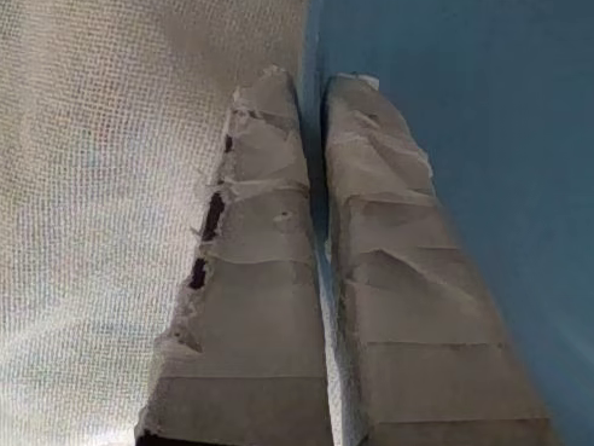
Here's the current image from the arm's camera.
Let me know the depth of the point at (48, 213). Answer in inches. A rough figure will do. It's about 6in away.
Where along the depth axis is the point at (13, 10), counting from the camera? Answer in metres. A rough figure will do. I'd estimate 0.15m.
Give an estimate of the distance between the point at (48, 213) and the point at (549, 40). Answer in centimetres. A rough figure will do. About 12cm, straight-line.
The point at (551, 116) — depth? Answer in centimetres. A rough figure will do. Approximately 18cm.
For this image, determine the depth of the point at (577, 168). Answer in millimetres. Around 189mm.
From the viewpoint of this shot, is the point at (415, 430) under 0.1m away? yes
